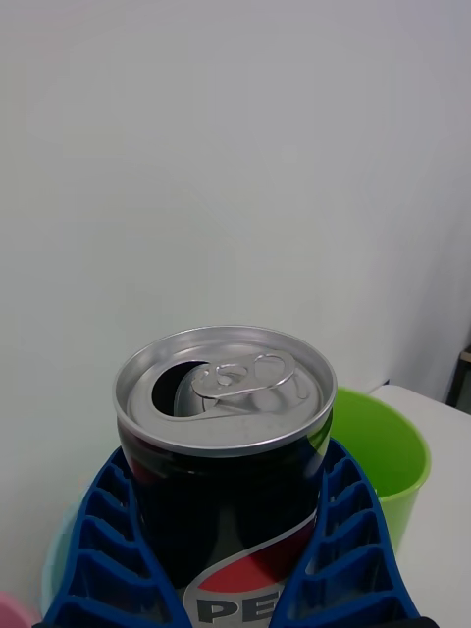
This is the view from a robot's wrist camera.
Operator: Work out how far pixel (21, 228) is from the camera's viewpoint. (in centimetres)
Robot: 26.9
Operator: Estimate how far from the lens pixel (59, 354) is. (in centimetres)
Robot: 31.7
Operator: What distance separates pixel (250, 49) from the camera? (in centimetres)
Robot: 35.6
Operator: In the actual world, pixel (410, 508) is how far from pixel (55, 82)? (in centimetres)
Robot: 41.7
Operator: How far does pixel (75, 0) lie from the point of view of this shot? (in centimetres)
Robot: 25.1
